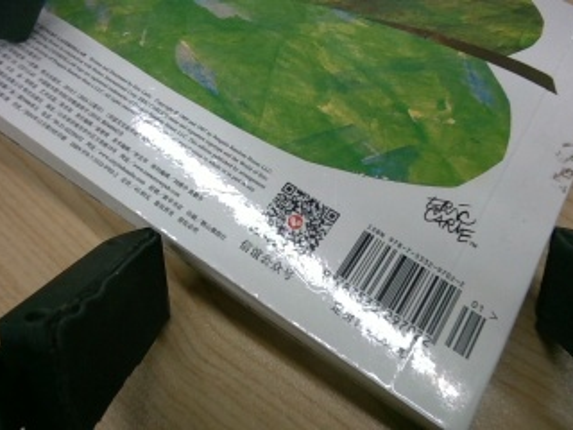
camera-nearest of pixel (498, 395) and pixel (18, 206): Pixel (498, 395)
point-to-point distance pixel (18, 206)–pixel (462, 210): 115mm
range to pixel (514, 339): 86mm
depth reading for pixel (462, 210): 76mm
pixel (172, 240) z-depth: 77mm
spatial distance pixel (194, 246) to pixel (514, 339): 75mm
depth of pixel (194, 246): 75mm
sensor-to-pixel (330, 233) distance: 75mm
